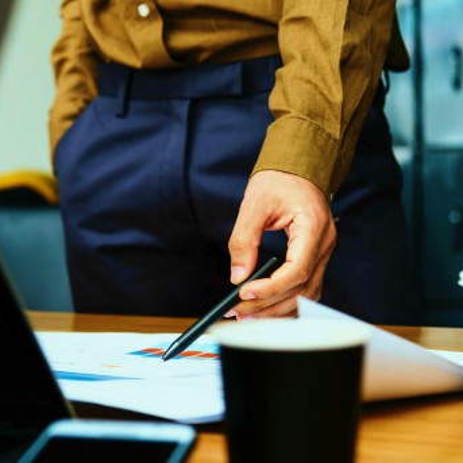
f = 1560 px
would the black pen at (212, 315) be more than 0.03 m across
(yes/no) no
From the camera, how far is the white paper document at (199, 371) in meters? I'd say 1.27 m.
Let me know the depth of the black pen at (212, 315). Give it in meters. 1.34 m from the camera.
